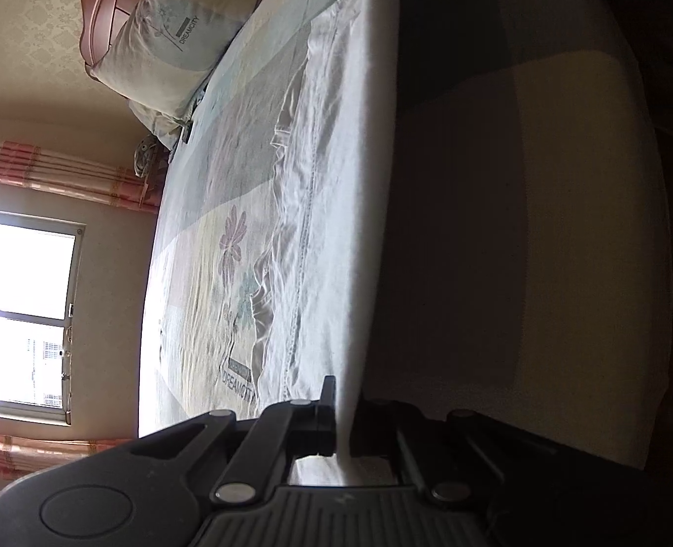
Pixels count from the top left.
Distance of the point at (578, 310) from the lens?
10.7 centimeters or so.
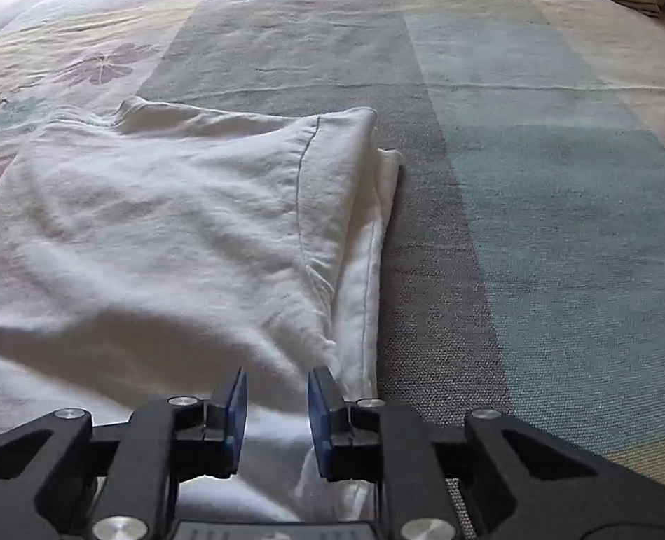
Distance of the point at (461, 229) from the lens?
26.8 centimeters or so.
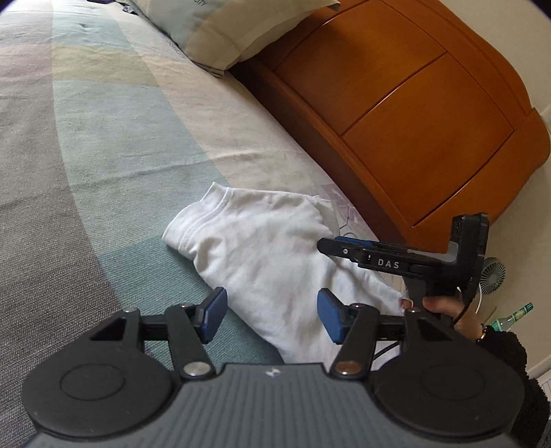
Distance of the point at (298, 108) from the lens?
54.4 centimeters or so.
